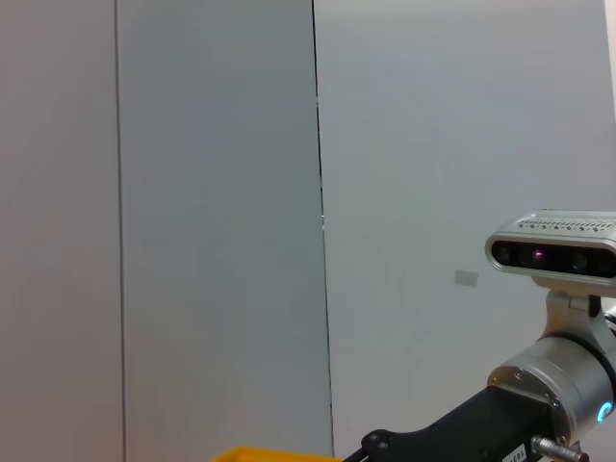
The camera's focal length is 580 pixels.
- In this picture, how far from the camera is point (410, 349)?
- 83.7 cm
- Camera distance of point (180, 50)?
- 61.4 cm
- distance from camera to point (148, 190)?
- 54.9 cm
- Identify the one closer to the camera: point (208, 397) or point (119, 425).
- Point (119, 425)
